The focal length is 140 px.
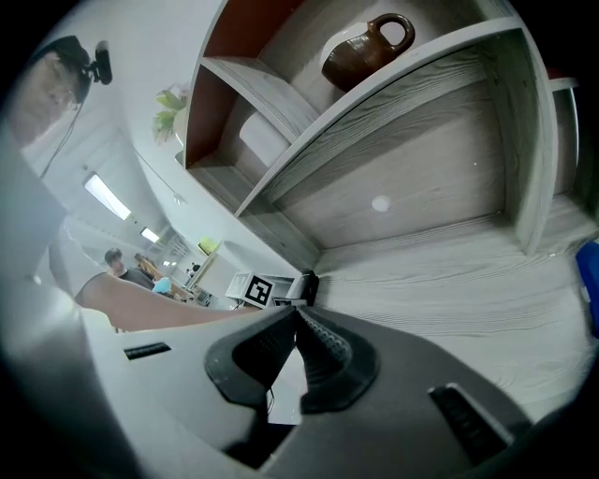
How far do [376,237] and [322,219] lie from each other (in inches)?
7.10

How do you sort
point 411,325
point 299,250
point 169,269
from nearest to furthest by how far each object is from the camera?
point 411,325, point 299,250, point 169,269

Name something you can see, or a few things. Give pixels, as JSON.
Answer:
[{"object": "brown jug", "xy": [366, 45]}]

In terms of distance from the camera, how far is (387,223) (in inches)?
13.80

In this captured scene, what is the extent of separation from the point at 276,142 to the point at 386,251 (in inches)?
14.65

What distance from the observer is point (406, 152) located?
0.20 metres

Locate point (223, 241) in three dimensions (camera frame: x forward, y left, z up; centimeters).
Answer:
(151.2, 87.8, -3.1)

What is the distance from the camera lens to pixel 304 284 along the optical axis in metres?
0.42

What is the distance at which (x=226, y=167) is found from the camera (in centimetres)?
40.5

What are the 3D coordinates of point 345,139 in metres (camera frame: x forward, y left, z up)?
(0.231, -0.089, 0.191)

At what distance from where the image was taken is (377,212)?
1.123 ft

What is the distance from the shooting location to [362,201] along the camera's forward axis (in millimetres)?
339

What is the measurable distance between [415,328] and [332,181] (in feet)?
1.20

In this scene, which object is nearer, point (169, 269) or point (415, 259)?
point (415, 259)

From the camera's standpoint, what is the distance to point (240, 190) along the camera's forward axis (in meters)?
0.42

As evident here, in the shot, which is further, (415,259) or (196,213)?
(196,213)

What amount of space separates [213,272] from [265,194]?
2.792 feet

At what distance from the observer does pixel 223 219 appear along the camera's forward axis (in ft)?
3.32
